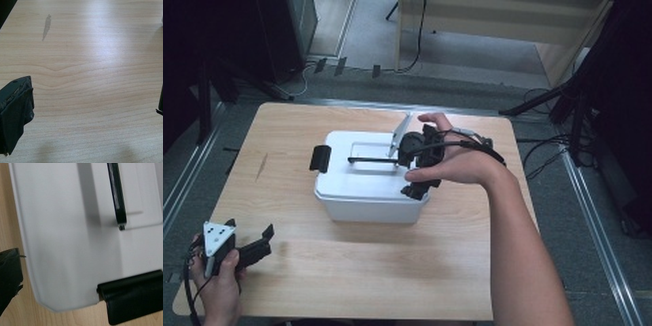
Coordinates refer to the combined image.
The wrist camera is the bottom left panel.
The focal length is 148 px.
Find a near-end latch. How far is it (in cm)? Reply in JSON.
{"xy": [135, 298], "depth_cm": 13.0}
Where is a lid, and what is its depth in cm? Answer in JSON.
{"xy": [64, 231], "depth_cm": 12.7}
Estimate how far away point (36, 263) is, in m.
0.123
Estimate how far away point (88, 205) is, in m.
0.131
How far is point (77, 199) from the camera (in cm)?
12.9
